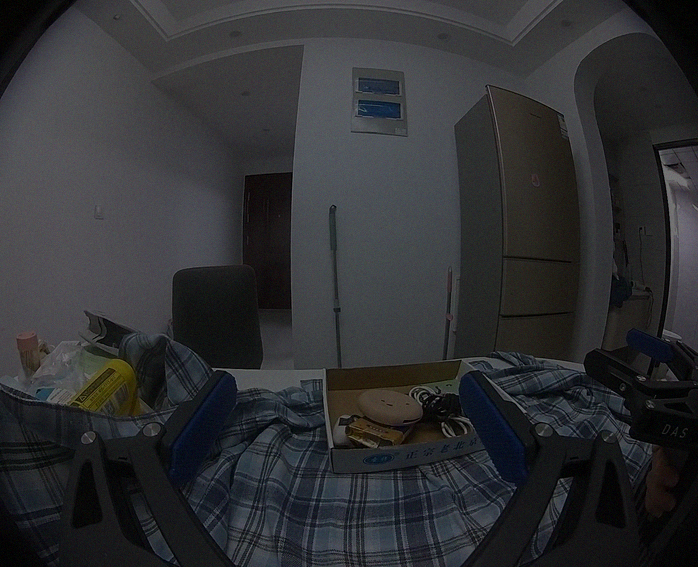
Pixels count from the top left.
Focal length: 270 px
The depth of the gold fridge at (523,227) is 36.8 inches.
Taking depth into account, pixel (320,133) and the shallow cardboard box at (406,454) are 60.8 inches apart.
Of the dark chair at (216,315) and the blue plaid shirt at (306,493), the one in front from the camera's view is the blue plaid shirt.
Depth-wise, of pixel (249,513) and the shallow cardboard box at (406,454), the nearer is pixel (249,513).
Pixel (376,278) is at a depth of 57.3 inches.
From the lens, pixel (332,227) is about 54.8 inches away.
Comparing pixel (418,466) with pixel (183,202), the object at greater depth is pixel (183,202).
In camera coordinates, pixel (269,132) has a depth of 111.3 inches.
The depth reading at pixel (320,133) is 52.0 inches.
